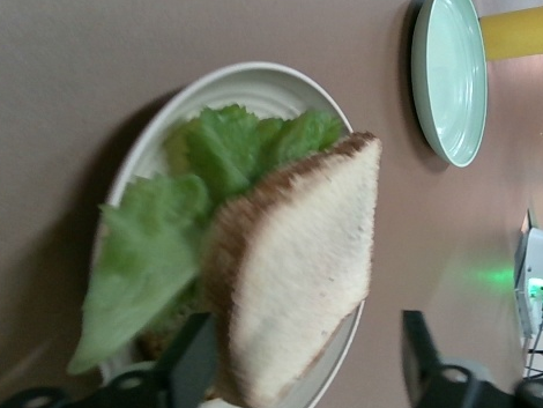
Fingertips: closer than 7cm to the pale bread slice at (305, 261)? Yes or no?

yes

